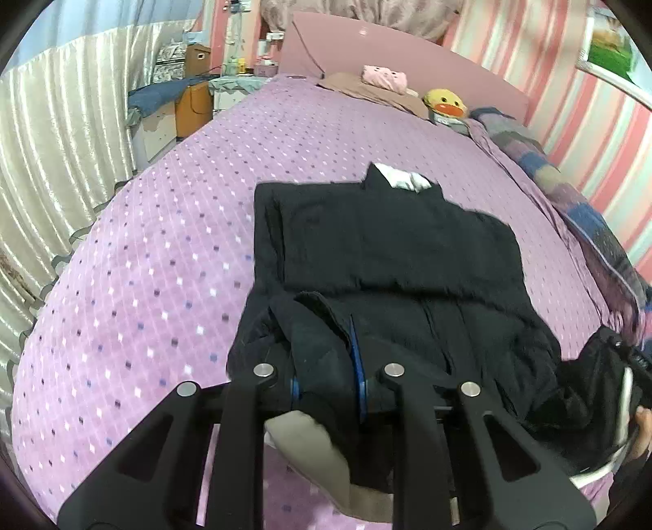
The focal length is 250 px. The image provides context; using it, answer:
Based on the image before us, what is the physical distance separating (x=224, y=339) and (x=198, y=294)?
7.1 cm

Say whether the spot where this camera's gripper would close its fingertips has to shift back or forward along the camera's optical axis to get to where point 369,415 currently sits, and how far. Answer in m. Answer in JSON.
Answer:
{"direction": "back", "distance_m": 0.062}

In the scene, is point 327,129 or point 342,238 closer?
point 342,238

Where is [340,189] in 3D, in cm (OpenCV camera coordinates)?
(2.9, -10.2, 35.3)

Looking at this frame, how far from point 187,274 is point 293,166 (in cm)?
33.0

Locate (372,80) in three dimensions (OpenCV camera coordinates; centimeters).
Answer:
(32.1, -110.3, 123.2)

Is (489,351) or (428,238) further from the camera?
(428,238)

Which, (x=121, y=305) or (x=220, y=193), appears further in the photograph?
(x=220, y=193)

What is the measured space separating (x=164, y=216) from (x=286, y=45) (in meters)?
1.65

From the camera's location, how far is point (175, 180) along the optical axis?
432 mm

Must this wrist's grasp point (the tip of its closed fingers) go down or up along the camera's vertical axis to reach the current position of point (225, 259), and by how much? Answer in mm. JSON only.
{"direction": "up", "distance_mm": 37}

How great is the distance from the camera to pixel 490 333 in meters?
0.26

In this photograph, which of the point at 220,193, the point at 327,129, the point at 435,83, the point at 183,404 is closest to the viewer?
the point at 183,404

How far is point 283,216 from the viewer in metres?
0.32

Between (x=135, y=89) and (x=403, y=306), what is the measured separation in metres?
1.91

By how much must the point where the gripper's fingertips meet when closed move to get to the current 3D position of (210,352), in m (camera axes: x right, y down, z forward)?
(-0.118, 0.066, 0.114)

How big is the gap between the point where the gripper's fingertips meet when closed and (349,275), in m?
0.16

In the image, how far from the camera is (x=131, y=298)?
260 millimetres

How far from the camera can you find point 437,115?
123.8 centimetres

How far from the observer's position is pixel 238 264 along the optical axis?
32.7 cm

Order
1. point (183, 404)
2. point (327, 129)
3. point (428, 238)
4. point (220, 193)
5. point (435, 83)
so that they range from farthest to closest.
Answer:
point (435, 83) > point (327, 129) > point (220, 193) > point (428, 238) > point (183, 404)

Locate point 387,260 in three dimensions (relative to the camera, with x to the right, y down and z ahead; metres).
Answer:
(0.082, 0.000, 0.298)

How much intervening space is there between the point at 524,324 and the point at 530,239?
1.434ft

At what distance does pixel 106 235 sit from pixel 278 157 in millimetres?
399

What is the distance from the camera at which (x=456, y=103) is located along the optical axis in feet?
3.98

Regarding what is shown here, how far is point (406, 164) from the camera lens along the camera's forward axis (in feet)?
2.10

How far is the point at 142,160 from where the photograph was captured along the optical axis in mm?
1157
